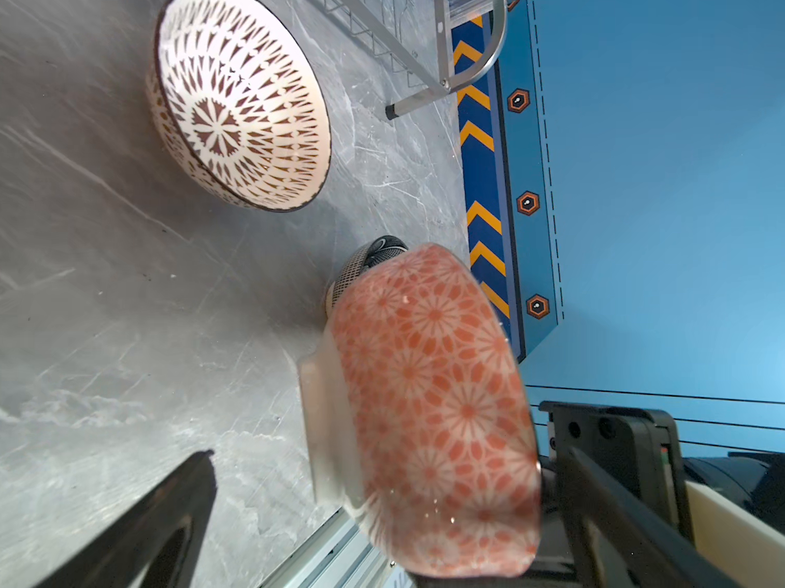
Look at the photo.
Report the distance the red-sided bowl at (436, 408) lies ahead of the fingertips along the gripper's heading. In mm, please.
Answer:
8 mm
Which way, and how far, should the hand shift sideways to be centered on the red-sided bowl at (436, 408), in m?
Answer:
0.013 m to the right
